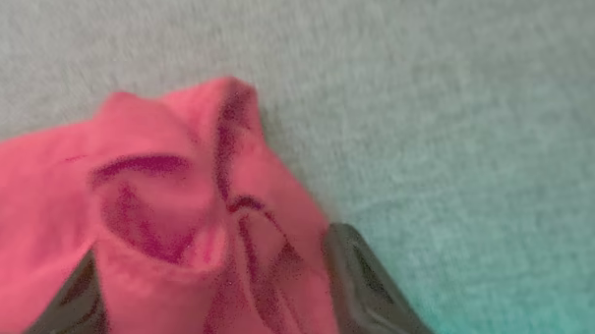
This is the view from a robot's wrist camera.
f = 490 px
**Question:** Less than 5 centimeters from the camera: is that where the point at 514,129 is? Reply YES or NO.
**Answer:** NO

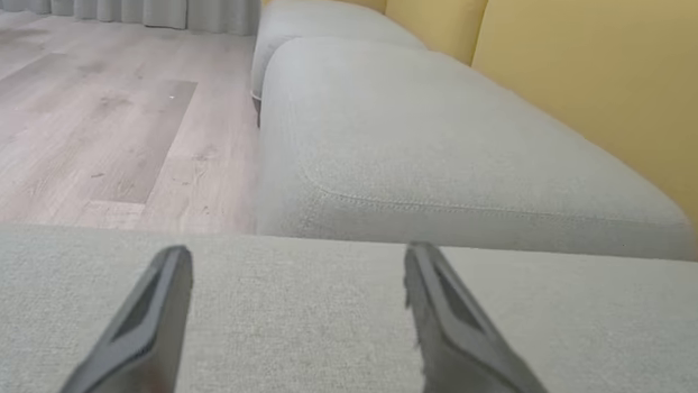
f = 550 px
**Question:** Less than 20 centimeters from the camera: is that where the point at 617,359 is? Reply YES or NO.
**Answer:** NO

